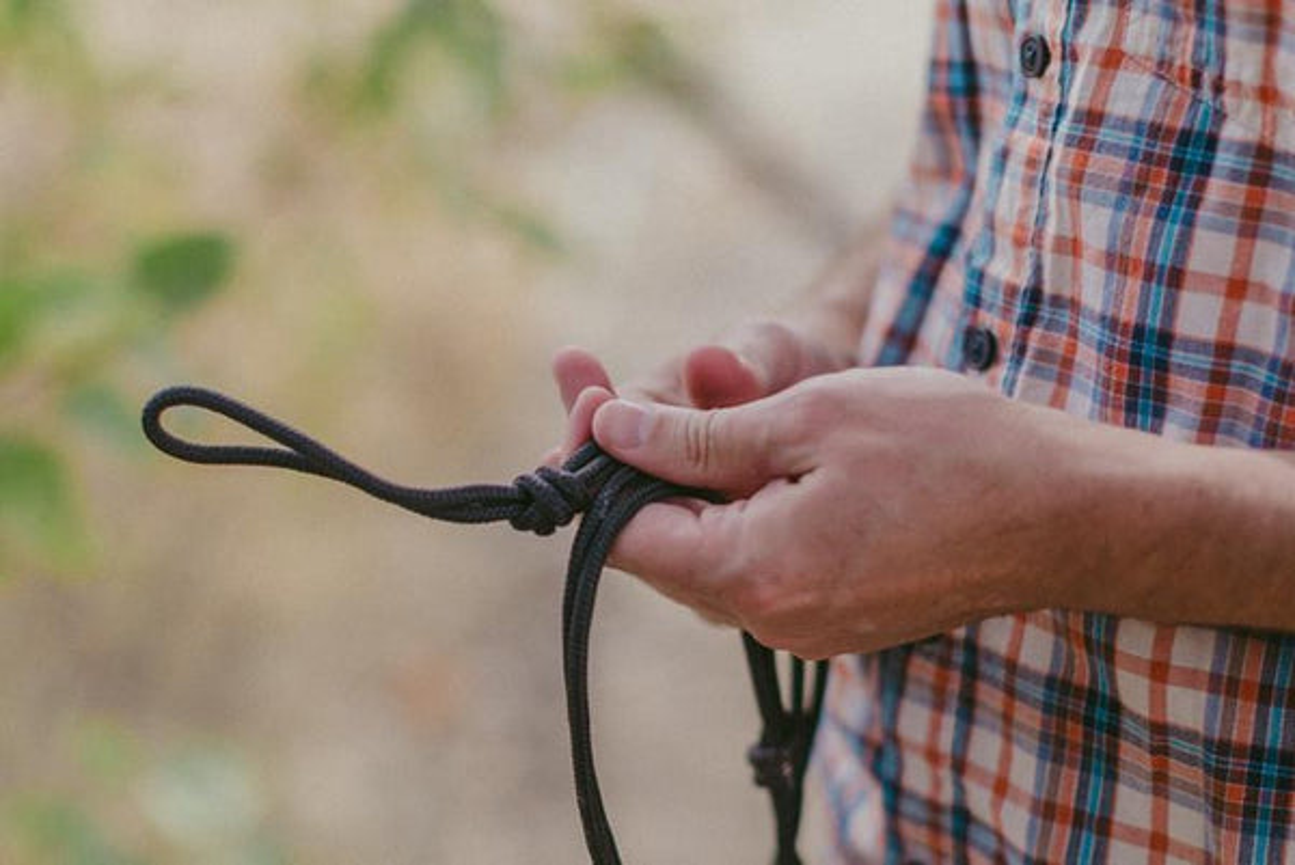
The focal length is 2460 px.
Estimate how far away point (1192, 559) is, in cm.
60.2
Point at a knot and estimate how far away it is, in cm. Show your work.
Location: (549, 499)
Edge pixels: (508, 520), (583, 482)
Apparent span = sqrt((583 - 508)^2 + (520 - 482)^2) = 84 px
Physical span ≈ 2.2 cm
Distance = focal length * physical span / apparent span = 2460 * 2.2 / 84 = 64.4 cm
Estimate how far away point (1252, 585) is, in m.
0.603
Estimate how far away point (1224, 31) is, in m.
0.620
